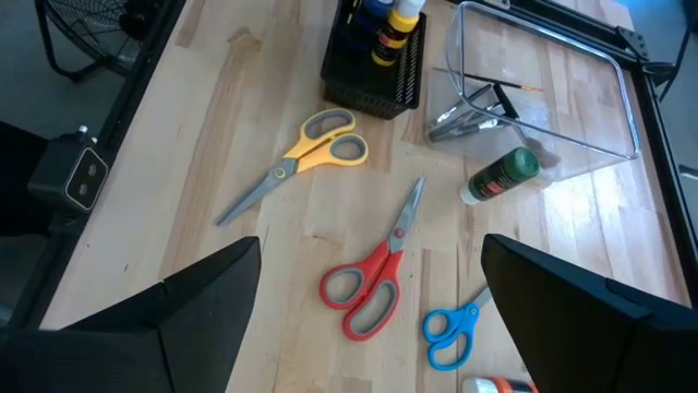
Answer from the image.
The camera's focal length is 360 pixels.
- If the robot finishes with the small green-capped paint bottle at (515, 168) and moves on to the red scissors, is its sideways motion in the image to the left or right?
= left
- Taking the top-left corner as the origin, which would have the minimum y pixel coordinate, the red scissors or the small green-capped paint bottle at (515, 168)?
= the small green-capped paint bottle
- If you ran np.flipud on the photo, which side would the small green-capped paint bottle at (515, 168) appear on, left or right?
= right
